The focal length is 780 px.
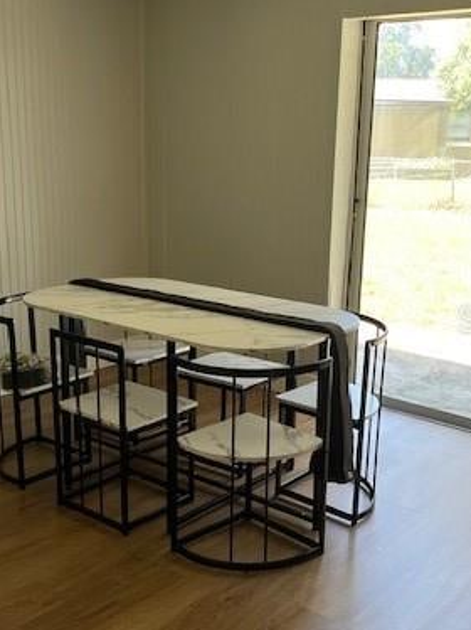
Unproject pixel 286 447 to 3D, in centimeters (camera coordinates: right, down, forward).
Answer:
(18, 46, 270)

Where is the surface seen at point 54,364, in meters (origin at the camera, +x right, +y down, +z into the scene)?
(-0.75, 0.21, 3.22)

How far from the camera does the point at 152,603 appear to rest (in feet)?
8.20

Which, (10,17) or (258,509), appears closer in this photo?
(258,509)

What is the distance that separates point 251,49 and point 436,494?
8.54 ft

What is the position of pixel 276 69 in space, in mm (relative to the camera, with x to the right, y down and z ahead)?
(225, -1344, 4307)

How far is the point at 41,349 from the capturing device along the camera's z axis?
4508 millimetres

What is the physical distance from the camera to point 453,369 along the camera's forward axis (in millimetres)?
4103

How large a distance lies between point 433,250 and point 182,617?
2.40 meters

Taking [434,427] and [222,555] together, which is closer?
[222,555]

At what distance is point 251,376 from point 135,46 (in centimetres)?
302

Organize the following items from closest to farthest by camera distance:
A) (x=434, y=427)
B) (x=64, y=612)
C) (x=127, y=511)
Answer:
(x=64, y=612) < (x=127, y=511) < (x=434, y=427)

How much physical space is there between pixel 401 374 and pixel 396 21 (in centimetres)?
184

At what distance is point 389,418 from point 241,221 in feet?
4.67

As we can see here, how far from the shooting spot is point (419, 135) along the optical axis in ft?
13.2

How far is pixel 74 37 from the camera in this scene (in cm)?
446

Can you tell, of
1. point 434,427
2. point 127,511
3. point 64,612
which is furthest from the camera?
point 434,427

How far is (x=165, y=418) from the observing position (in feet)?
9.67

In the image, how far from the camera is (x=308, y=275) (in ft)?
14.3

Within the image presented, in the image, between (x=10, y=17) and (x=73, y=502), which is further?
(x=10, y=17)

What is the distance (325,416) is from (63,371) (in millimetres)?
1238

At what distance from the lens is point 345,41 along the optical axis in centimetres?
405

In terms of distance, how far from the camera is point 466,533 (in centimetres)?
299
